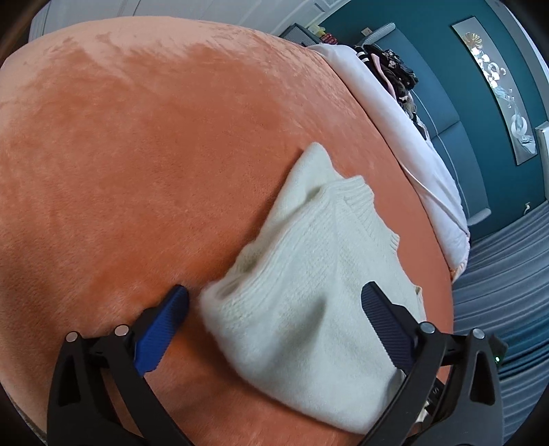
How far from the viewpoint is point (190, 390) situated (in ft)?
0.269

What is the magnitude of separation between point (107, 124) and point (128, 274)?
0.102m

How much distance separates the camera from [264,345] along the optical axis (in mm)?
94

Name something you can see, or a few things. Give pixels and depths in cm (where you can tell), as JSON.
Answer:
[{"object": "white duvet", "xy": [411, 144], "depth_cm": 71.8}, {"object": "sweater", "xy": [326, 240]}, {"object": "orange bed cover", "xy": [154, 154], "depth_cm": 11.8}]

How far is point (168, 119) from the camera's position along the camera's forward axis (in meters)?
0.133

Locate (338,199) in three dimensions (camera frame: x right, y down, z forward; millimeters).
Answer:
(65, -24, 205)

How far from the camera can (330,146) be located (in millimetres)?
303

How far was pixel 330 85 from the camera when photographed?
0.501m

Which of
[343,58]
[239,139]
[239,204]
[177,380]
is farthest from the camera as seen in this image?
[343,58]

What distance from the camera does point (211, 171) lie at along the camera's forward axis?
0.145 meters

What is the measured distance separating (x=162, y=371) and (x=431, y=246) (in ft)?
3.237

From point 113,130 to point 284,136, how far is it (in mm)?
176

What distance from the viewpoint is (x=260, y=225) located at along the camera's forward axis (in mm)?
158

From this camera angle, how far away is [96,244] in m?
0.081

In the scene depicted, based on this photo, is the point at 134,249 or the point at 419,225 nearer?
the point at 134,249

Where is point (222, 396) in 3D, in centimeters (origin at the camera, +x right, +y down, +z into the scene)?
(-3.0, 10.2, 9.1)

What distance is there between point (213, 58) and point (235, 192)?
19.4 centimetres

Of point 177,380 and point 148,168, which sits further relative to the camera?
point 148,168
